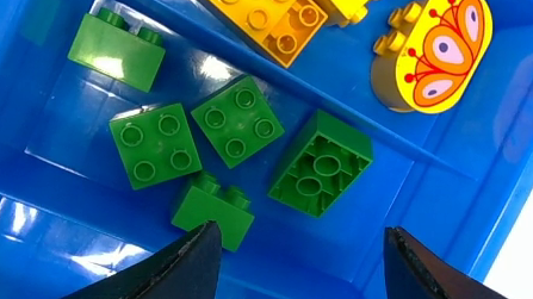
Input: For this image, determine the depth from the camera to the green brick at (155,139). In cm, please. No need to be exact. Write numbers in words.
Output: Twenty centimetres.
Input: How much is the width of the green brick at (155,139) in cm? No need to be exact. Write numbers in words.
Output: Three centimetres.
